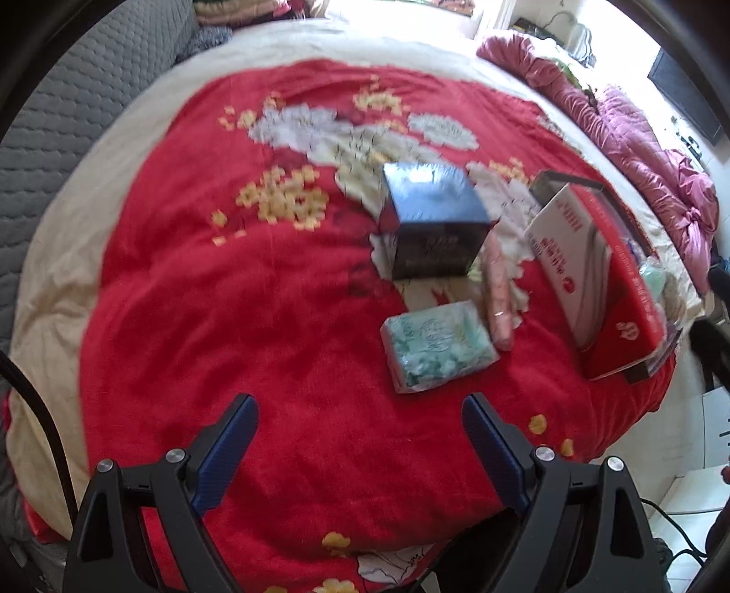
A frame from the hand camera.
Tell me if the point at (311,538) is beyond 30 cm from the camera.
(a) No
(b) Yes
a
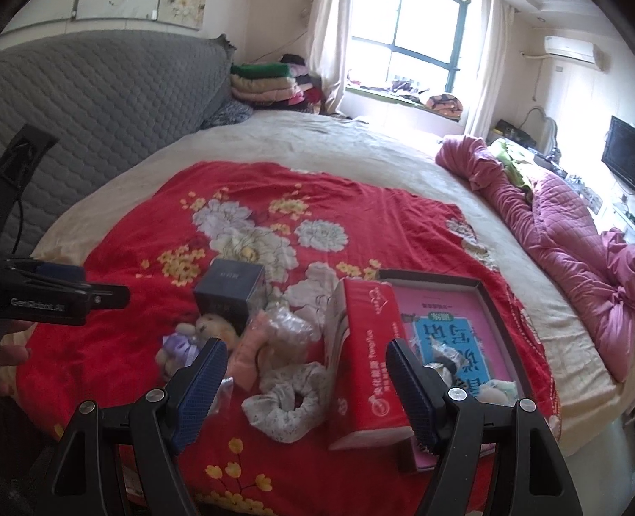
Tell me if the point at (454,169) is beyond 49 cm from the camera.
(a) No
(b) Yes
b
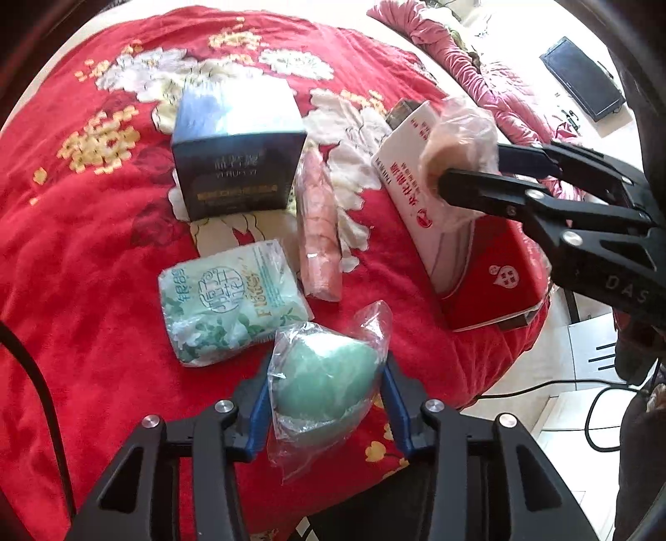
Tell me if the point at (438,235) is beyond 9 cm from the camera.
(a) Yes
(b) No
a
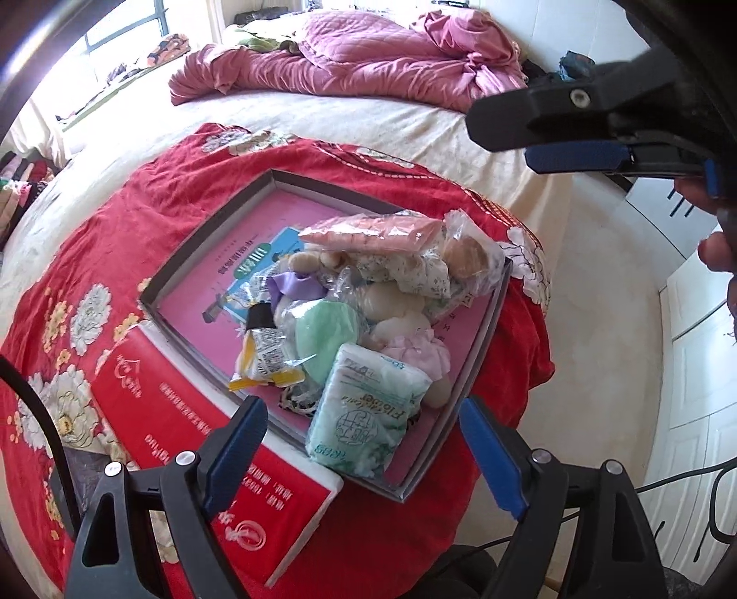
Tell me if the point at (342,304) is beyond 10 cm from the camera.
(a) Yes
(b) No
a
